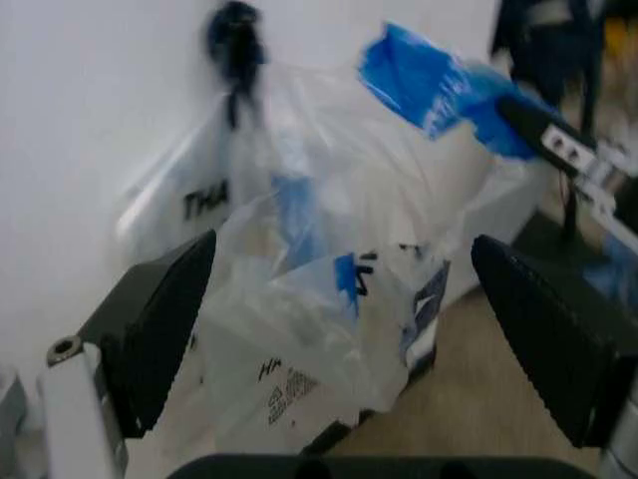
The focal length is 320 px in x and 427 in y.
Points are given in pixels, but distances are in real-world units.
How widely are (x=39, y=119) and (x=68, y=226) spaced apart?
74 millimetres

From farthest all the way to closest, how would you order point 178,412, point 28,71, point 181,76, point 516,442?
point 516,442 > point 178,412 > point 181,76 > point 28,71

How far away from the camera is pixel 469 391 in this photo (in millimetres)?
802

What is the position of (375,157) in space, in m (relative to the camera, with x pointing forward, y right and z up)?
(0.504, 0.092, 0.100)

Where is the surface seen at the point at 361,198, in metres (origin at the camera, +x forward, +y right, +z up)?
(0.507, 0.070, 0.053)

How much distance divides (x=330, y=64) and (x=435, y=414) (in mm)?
640

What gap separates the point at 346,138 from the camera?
1.514 ft

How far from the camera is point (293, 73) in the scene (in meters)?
0.386

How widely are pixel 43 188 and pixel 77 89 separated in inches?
2.84

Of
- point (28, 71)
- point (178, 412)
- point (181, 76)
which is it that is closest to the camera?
point (28, 71)

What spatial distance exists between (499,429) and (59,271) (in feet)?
2.776

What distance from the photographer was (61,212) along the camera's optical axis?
0.970 feet

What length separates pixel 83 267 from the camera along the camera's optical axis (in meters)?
0.320

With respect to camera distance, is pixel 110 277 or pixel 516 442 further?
pixel 516 442

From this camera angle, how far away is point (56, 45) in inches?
10.22

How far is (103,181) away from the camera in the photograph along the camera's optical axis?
30.7cm

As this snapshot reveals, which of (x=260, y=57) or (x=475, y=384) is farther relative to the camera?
(x=475, y=384)

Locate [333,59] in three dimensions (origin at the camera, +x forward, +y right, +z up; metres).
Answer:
(0.411, 0.022, 0.175)

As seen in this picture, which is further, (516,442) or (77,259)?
(516,442)

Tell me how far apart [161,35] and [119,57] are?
0.132ft

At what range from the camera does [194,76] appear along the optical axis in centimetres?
32.5

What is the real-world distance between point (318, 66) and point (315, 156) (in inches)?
3.36

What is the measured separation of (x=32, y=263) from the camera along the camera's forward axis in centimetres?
29.6
